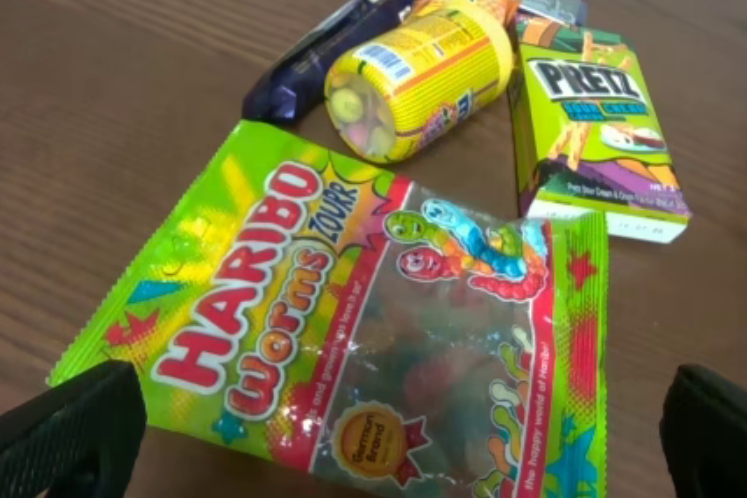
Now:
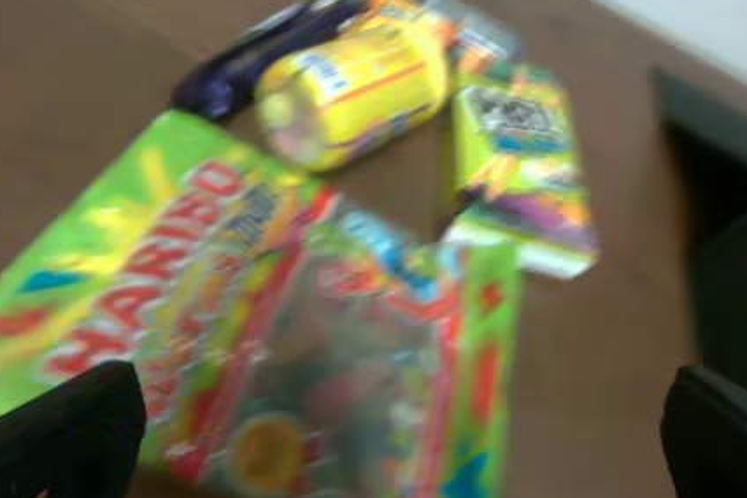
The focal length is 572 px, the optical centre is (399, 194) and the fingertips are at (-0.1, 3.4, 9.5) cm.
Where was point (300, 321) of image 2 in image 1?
[390, 310]
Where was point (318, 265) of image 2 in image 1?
[401, 254]
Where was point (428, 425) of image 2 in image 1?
[529, 404]
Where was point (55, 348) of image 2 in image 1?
[165, 352]
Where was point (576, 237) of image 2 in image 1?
[668, 199]
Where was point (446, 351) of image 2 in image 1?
[540, 328]
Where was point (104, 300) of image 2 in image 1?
[204, 305]
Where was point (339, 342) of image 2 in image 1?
[430, 327]
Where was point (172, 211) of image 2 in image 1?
[256, 215]
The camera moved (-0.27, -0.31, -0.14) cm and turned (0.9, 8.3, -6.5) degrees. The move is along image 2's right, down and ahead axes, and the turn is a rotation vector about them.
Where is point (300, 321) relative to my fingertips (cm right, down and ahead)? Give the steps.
In image 1: (390, 310)
Lens distortion: small
Without the rotation = (390, 310) rotated by (-0.9, -8.3, 6.5) degrees = (292, 315)
Shift in x = 292 − 300 = -8 px, too small to triangulate
Depth by eye ≈ 21.4 cm
Right of the camera = (x − centre x) × depth ÷ focal length = (300 − 399) × 21.4 ÷ 572 = -3.7 cm
Down from the camera = (y − centre y) × depth ÷ focal length = (321 − 194) × 21.4 ÷ 572 = 4.8 cm
Offset = (right, down, depth) − fingertips = (-3.7, 4.8, 21.4) − (-0.1, 3.4, 9.5) = (-3.6, 1.4, 11.9) cm
Between the fingers? no
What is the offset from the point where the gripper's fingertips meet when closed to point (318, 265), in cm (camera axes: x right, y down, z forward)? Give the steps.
In image 1: (401, 254)
Lens distortion: small
Without the rotation = (401, 254) rotated by (-0.9, -8.3, 6.5) degrees = (310, 259)
Shift in x = 310 − 318 = -8 px, too small to triangulate
Depth by eye ≈ 23.6 cm
Right of the camera = (x − centre x) × depth ÷ focal length = (318 − 399) × 23.6 ÷ 572 = -3.3 cm
Down from the camera = (y − centre y) × depth ÷ focal length = (265 − 194) × 23.6 ÷ 572 = 2.9 cm
Offset = (right, down, depth) − fingertips = (-3.3, 2.9, 23.6) − (-0.1, 3.4, 9.5) = (-3.2, -0.5, 14.1) cm
Between the fingers? no
